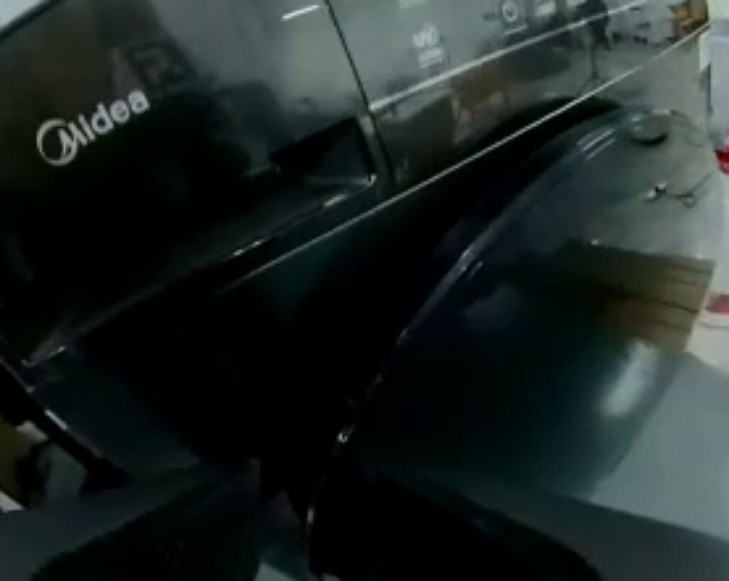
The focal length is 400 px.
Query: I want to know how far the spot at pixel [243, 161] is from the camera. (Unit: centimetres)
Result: That's 14.5 cm.
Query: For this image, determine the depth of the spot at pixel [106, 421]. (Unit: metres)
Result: Close to 0.175 m.
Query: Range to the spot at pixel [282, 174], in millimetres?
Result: I'd say 154 mm.
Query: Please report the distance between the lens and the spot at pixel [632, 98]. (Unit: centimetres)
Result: That's 22.8 cm.
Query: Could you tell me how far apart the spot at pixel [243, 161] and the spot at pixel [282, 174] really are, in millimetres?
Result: It comes to 17 mm.
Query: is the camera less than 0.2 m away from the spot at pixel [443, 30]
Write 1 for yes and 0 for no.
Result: 1
